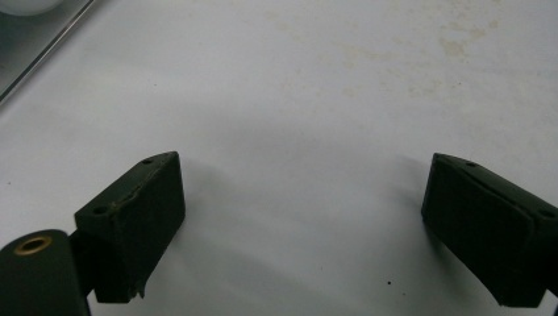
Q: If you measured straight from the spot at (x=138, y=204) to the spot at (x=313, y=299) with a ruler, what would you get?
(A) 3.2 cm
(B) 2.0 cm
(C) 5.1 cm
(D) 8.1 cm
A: D
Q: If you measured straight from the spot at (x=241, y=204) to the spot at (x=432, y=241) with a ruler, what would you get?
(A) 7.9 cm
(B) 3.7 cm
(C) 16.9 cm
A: A
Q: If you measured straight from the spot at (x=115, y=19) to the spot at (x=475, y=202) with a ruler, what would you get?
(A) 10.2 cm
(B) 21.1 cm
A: B
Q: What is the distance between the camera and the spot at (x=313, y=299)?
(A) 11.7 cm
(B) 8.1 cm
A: A
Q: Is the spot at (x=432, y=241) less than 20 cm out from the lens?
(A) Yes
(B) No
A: A
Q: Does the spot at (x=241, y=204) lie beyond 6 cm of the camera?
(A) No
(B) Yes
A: B
